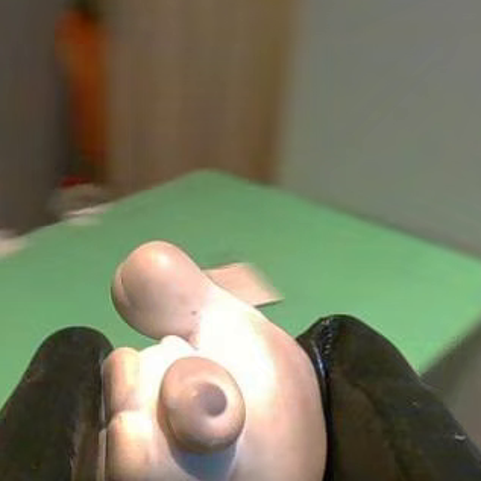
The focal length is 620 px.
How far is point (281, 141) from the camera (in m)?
0.81
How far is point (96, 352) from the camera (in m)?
0.09
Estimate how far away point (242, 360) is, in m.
0.09
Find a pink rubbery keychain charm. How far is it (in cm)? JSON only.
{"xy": [214, 431], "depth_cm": 7.5}
